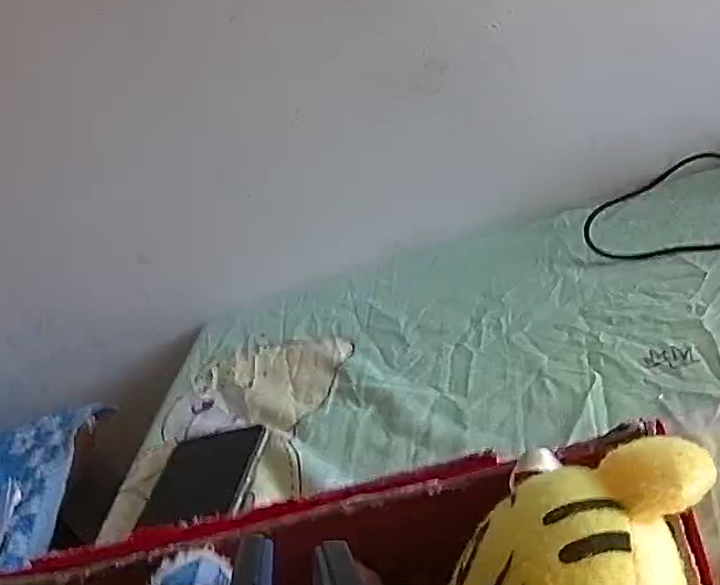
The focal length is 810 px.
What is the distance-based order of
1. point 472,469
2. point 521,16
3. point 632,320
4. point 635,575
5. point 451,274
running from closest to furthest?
point 635,575
point 472,469
point 632,320
point 521,16
point 451,274

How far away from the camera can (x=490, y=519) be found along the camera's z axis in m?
0.213

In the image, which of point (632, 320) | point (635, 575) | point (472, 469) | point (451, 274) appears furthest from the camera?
point (451, 274)

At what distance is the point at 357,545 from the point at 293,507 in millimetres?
25

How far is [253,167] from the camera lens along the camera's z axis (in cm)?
67.2

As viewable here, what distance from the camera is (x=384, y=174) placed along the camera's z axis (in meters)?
0.663

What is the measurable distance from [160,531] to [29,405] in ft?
2.049

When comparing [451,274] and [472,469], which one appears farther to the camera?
[451,274]

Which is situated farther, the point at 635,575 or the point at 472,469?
the point at 472,469

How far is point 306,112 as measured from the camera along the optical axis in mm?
643

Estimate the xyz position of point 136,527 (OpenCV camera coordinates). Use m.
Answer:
(-0.141, 0.149, 0.496)

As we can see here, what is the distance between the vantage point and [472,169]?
0.651 metres

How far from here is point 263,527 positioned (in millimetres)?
267

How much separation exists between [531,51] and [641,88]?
0.297ft

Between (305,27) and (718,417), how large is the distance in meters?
0.406

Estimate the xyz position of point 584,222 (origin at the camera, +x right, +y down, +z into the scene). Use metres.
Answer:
(0.175, -0.056, 0.627)

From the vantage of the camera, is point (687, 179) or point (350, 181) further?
point (350, 181)

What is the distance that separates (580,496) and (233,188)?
0.533 meters

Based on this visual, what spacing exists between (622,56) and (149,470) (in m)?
0.466

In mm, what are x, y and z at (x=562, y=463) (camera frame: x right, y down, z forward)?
(62, 51, 240)

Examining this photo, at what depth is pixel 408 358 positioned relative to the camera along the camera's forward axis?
0.566 m

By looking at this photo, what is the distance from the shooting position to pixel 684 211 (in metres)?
0.580

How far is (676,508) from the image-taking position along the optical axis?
18.4cm
